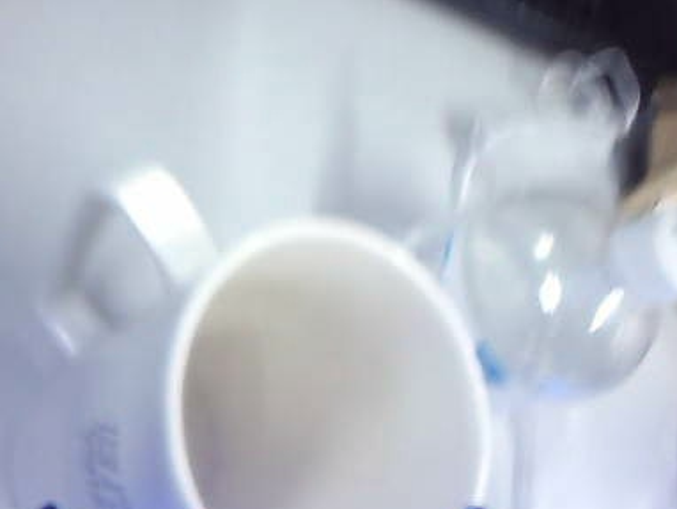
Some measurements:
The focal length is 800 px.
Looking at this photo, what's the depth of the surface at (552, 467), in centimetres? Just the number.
38.1
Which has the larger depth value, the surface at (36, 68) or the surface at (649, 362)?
surface at (649, 362)
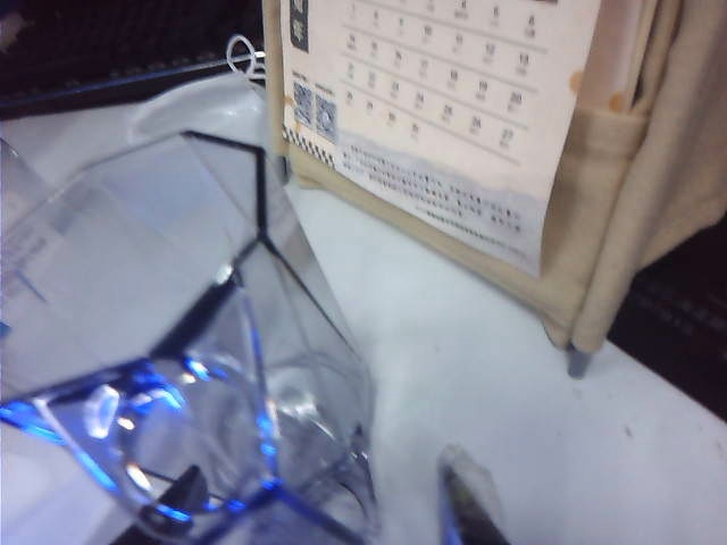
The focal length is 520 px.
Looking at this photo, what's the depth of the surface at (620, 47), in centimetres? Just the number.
12.5
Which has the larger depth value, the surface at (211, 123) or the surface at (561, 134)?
surface at (211, 123)
